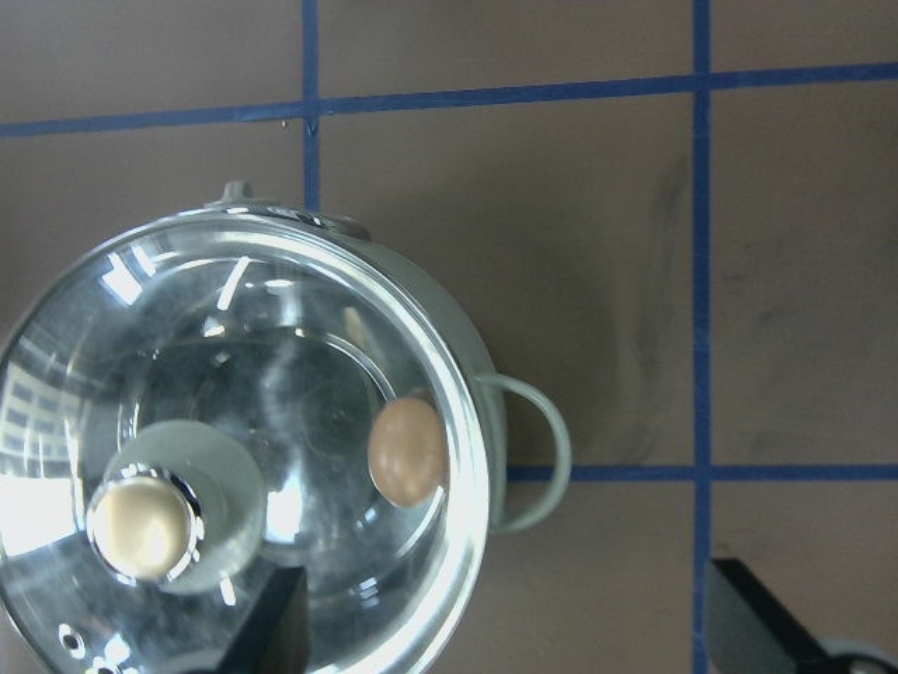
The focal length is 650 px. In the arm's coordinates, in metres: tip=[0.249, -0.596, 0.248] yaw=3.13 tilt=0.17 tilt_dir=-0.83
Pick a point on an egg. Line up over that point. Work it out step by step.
Egg: at (407, 441)
Spot straight below the gripper: (520, 442)
Error right in the picture ≈ -0.057 m
Error up in the picture ≈ 0.011 m
Picture right, in the arm's axes = (cos(yaw), sin(yaw)) = (cos(3.13), sin(3.13)) = (-1.000, 0.012)
Picture up, in the arm's axes = (-sin(yaw), cos(yaw)) = (-0.012, -1.000)
Move = error right × picture right + error up × picture up = -0.057 × (-1.000, 0.012) + 0.011 × (-0.012, -1.000) = (0.057, -0.012) m
Target = tip + move = (0.249, -0.596) + (0.057, -0.012) = (0.306, -0.608) m
Distance to move = √(0.057² + (-0.012)²) = 0.058 m
Lined up already (within 0.02 m)? 0.058 ≥ 0.02, so no
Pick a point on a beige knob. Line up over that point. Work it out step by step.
Beige knob: at (142, 518)
Spot straight below the gripper: (520, 442)
Error right in the picture ≈ -0.124 m
Error up in the picture ≈ 0.002 m
Picture right, in the arm's axes = (cos(yaw), sin(yaw)) = (cos(3.13), sin(3.13)) = (-1.000, 0.012)
Picture up, in the arm's axes = (-sin(yaw), cos(yaw)) = (-0.012, -1.000)
Move = error right × picture right + error up × picture up = -0.124 × (-1.000, 0.012) + 0.002 × (-0.012, -1.000) = (0.124, -0.003) m
Target = tip + move = (0.249, -0.596) + (0.124, -0.003) = (0.373, -0.599) m
Distance to move = √(0.124² + (-0.003)²) = 0.124 m
Lined up already (within 0.02 m)? 0.124 ≥ 0.02, so no
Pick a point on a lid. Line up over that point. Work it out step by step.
Lid: at (198, 385)
Spot straight below the gripper: (520, 442)
Error right in the picture ≈ -0.180 m
Error up in the picture ≈ 0.042 m
Picture right, in the arm's axes = (cos(yaw), sin(yaw)) = (cos(3.13), sin(3.13)) = (-1.000, 0.012)
Picture up, in the arm's axes = (-sin(yaw), cos(yaw)) = (-0.012, -1.000)
Move = error right × picture right + error up × picture up = -0.180 × (-1.000, 0.012) + 0.042 × (-0.012, -1.000) = (0.179, -0.044) m
Target = tip + move = (0.249, -0.596) + (0.179, -0.044) = (0.428, -0.640) m
Distance to move = √(0.179² + (-0.044)²) = 0.184 m
Lined up already (within 0.02 m)? 0.184 ≥ 0.02, so no
